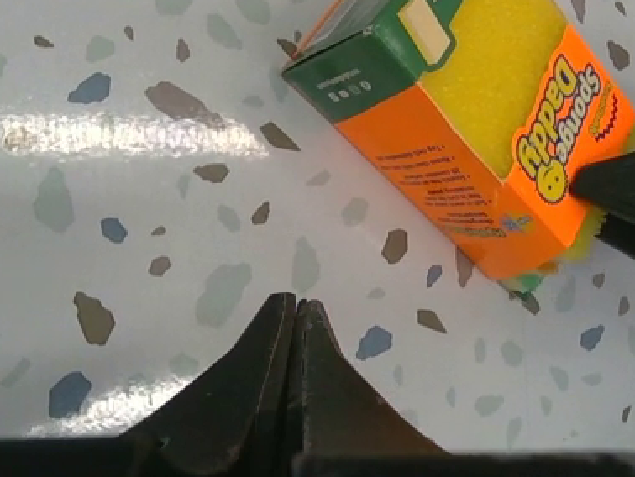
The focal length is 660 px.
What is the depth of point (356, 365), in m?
0.269
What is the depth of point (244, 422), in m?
0.080
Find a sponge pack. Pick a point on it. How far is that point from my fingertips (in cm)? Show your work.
Where the fingertips would meet: at (295, 310), depth ≈ 14.8 cm
Sponge pack: at (446, 62), depth ≈ 21.6 cm
Forward = object depth - fingertip depth = 21.6 - 14.8 = 6.8 cm
Right of the fingertips ≈ 4.6 cm
Down from the fingertips ≈ -7.0 cm
Total distance = sqrt(forward^2 + right^2 + down^2) = sqrt(6.8^2 + 4.6^2 + (-7.0)^2) = 10.8 cm
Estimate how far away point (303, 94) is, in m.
0.264
